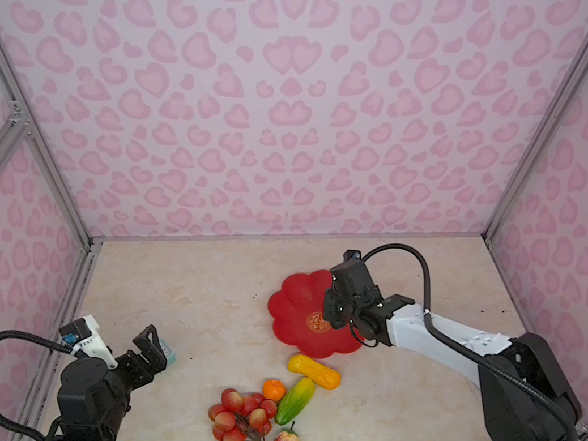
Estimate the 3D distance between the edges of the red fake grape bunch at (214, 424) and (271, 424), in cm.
11.5
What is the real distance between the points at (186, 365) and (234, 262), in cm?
33.2
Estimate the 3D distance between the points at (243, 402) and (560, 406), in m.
0.528
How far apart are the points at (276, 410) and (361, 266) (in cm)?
34.9
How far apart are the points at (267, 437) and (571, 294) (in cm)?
75.4
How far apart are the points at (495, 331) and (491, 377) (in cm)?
62.8
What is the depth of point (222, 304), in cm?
108.8
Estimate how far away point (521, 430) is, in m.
0.481
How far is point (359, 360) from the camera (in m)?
0.982
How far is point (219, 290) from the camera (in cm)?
112.1
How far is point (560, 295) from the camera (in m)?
0.999
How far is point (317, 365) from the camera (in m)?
0.932
